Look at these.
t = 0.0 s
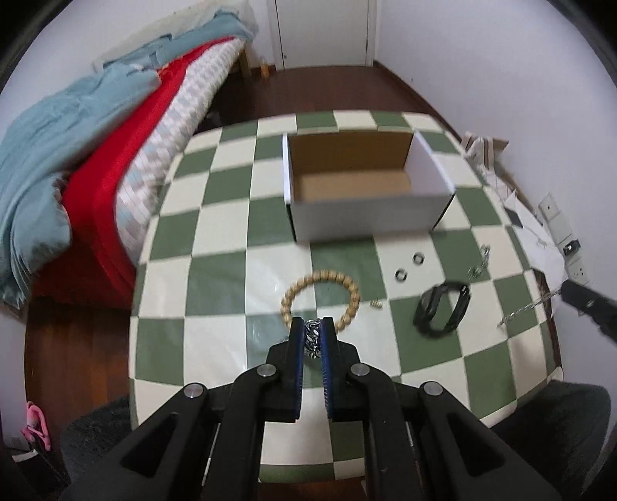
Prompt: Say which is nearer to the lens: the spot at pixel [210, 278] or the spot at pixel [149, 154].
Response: the spot at pixel [210, 278]

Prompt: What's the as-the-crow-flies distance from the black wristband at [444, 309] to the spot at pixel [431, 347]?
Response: 4.6cm

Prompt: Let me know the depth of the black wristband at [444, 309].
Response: 22.4cm

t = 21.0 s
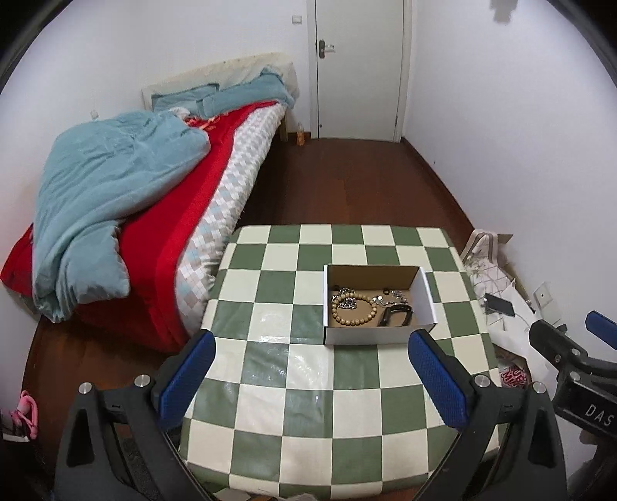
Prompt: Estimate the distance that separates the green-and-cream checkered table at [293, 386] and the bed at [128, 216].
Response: 63.1cm

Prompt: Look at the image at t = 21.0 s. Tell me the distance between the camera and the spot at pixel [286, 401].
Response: 31.3cm

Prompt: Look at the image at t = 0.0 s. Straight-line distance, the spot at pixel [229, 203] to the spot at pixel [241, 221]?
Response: 4.0cm

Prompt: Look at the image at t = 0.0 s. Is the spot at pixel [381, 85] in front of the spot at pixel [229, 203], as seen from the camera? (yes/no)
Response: no

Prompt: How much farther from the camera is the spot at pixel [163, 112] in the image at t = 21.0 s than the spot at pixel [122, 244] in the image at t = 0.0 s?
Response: 47.6cm

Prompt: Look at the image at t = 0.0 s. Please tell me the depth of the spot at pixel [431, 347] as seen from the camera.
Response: 20.7cm

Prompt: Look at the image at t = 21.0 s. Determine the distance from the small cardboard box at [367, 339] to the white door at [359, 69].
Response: 221.2cm

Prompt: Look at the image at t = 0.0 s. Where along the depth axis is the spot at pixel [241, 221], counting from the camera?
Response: 28.7cm

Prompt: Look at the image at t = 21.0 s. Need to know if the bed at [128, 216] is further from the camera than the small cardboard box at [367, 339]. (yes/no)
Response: yes

